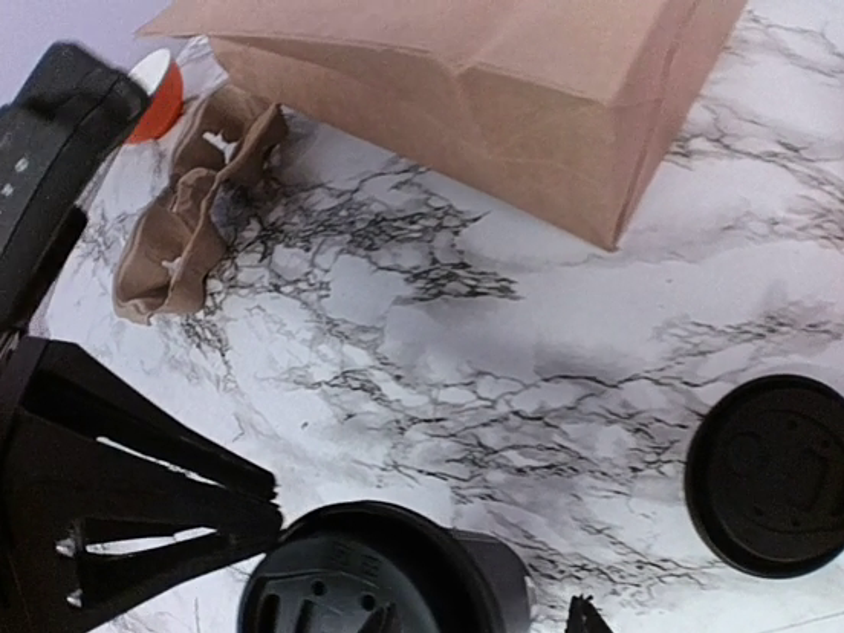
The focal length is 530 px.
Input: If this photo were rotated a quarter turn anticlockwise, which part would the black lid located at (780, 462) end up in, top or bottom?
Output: top
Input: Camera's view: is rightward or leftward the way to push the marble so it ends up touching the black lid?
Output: rightward
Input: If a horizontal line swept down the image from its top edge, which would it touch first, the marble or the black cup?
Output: the marble
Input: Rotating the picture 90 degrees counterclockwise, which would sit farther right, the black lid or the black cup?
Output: the black cup
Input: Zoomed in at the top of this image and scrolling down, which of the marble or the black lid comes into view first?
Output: the marble
